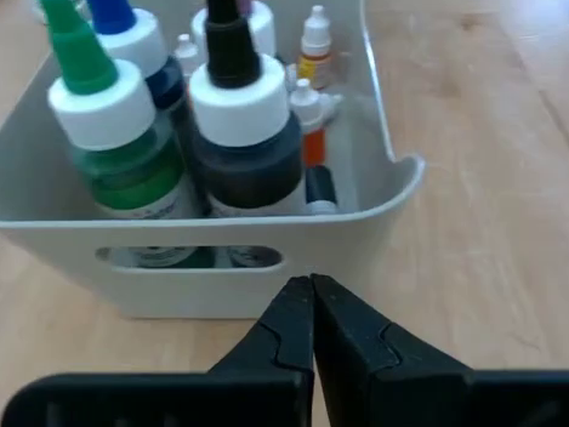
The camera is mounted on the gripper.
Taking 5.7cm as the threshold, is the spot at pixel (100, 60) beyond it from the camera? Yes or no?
Yes.
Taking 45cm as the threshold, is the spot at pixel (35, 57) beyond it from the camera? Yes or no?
No.
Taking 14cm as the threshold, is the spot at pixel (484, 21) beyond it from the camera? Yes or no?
Yes.
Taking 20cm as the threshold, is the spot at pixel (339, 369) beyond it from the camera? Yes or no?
No.
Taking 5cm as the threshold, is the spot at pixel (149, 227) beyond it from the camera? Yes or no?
Yes.
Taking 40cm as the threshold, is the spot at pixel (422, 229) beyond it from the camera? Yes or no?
No.
